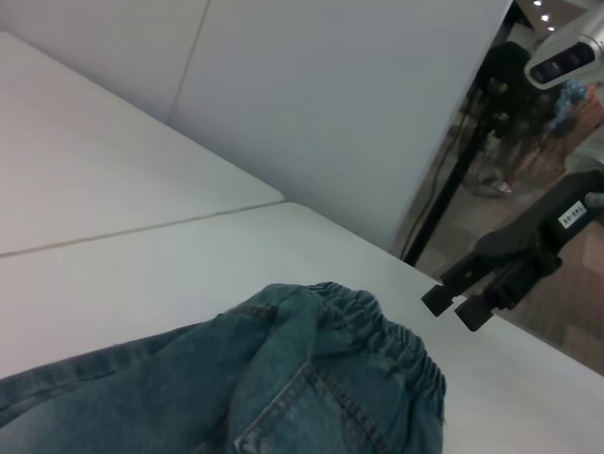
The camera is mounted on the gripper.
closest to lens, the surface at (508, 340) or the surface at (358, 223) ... The surface at (508, 340)
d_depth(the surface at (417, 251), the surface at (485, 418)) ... 47.5 inches
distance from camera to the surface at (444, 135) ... 32.3 inches
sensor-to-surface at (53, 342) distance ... 15.6 inches
